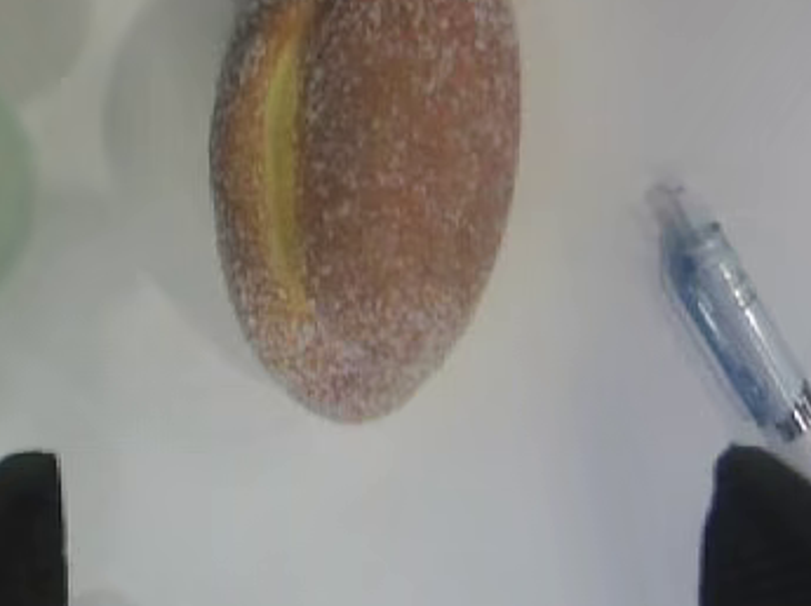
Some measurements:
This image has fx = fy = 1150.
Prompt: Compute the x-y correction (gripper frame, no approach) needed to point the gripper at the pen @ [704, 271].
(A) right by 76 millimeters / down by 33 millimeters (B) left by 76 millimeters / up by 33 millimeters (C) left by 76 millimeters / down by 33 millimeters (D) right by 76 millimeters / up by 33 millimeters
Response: (A)

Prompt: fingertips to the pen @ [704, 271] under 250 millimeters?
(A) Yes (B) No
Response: (A)

